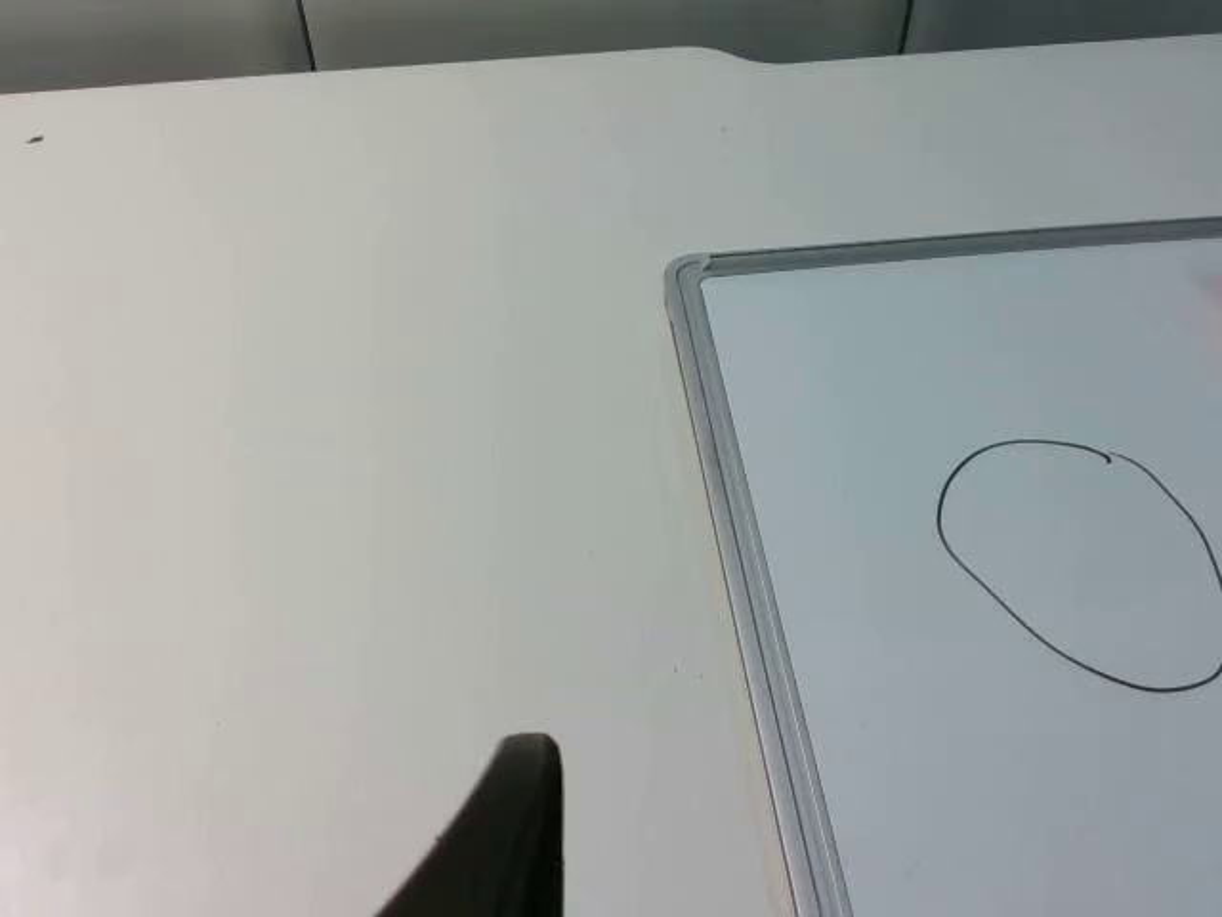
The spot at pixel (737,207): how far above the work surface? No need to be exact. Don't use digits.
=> zero centimetres
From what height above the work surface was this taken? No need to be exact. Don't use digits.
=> thirty-seven centimetres
